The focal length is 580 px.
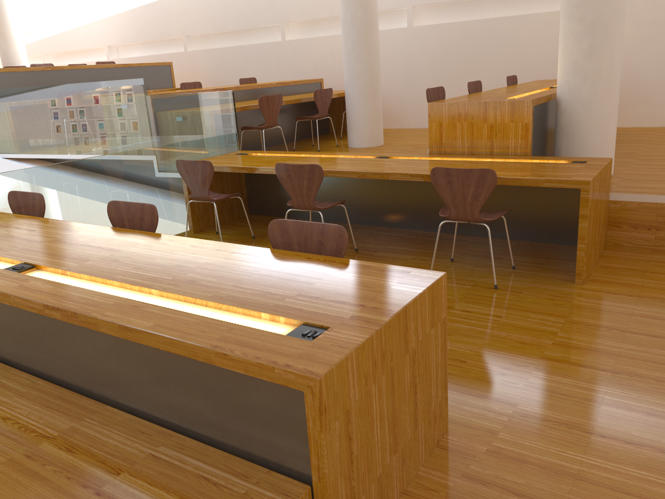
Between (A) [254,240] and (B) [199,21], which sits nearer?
(A) [254,240]

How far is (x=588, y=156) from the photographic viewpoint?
421 centimetres

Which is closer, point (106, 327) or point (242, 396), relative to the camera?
point (242, 396)

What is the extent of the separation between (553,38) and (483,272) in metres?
4.72

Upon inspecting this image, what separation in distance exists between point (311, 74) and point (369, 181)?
4884 mm

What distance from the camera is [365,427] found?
1.53m

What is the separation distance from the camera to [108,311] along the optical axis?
5.83ft

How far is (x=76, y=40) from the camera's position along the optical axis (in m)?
11.8

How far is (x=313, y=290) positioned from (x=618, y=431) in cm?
119

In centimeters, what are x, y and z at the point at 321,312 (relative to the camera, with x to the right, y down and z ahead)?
(-3, 18, 166)

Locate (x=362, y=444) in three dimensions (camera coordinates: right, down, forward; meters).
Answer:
(0.08, 0.52, 1.52)

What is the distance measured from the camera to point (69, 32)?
1188 centimetres

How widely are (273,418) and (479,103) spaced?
3245 millimetres

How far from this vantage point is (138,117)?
5.91 meters

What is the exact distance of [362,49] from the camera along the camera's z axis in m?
6.41

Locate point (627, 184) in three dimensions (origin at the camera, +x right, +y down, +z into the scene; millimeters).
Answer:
(2033, -445, 3967)

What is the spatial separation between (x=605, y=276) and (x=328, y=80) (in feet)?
20.9

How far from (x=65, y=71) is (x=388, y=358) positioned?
26.2 feet

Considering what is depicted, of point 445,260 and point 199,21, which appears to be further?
point 199,21

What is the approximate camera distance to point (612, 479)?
179 centimetres

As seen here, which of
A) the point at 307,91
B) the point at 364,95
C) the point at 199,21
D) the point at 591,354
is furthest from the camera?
the point at 199,21

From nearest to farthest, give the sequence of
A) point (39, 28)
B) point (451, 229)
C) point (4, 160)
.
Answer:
point (451, 229) → point (4, 160) → point (39, 28)

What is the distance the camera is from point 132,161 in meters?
4.54
